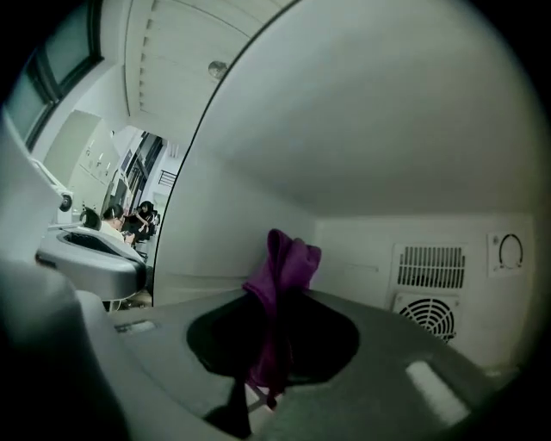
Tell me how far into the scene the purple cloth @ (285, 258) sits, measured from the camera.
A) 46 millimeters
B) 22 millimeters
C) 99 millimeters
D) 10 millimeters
C)
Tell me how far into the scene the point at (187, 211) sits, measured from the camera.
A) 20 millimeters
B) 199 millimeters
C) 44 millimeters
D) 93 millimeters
D)
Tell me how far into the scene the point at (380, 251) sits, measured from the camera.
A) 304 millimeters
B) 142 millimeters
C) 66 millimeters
B)
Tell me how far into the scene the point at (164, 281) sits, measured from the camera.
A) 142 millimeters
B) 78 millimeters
B)
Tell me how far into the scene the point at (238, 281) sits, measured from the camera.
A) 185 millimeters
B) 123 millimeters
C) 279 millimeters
B)
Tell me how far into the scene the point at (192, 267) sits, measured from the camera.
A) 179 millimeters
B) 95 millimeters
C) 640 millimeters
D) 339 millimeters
B)
